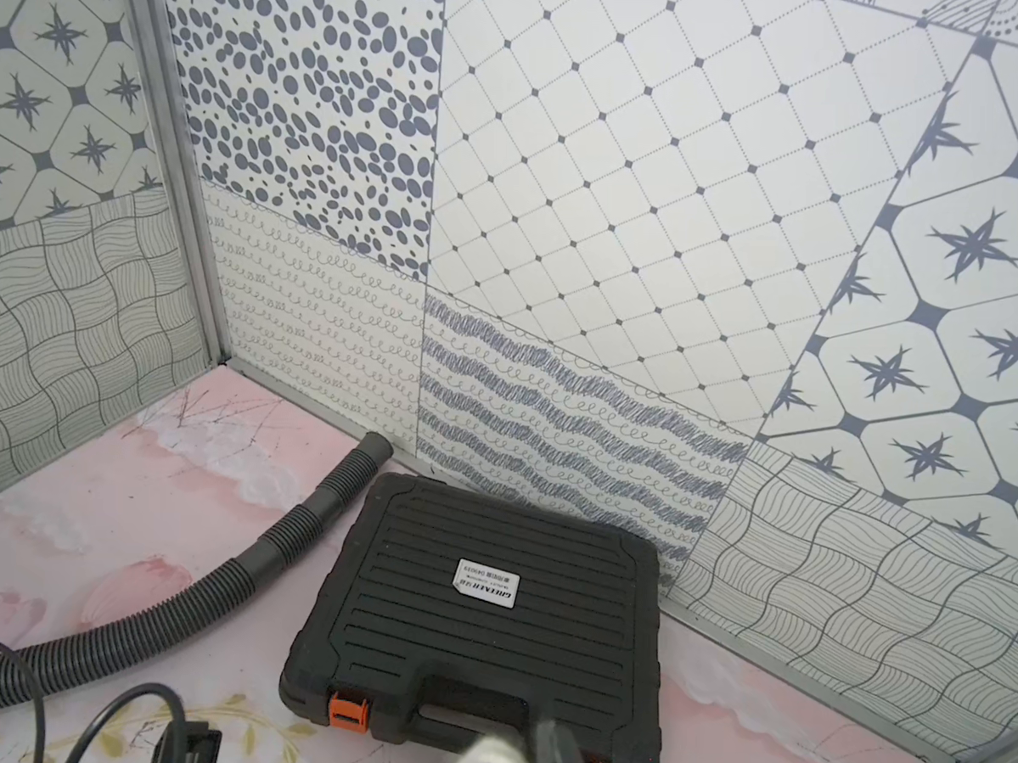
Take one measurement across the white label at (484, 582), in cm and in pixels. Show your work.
True span ≈ 7.0 cm
Opposite edges: (455, 574), (516, 592)
Apparent span = √((516 − 455)² + (592 − 574)²) = 64 px
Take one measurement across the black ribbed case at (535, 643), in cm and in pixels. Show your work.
True span ≈ 36.1 cm
Opposite edges: (322, 586), (658, 676)
Apparent span = √((658 − 322)² + (676 − 586)²) = 348 px
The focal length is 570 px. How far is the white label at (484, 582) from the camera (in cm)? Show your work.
Distance = focal length × true span ÷ apparent span = 570 × 7.0 ÷ 64 = 62.3 cm
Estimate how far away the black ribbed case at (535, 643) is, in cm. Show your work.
Distance = focal length × true span ÷ apparent span = 570 × 36.1 ÷ 348 = 59.1 cm
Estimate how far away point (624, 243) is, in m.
0.555
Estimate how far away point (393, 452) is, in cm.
86.9
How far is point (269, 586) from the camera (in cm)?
66.8
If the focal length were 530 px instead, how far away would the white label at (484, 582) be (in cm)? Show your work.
Distance = focal length × true span ÷ apparent span = 530 × 7.0 ÷ 64 = 58.0 cm
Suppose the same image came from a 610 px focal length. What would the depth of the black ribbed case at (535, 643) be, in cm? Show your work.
Distance = focal length × true span ÷ apparent span = 610 × 36.1 ÷ 348 = 63.3 cm
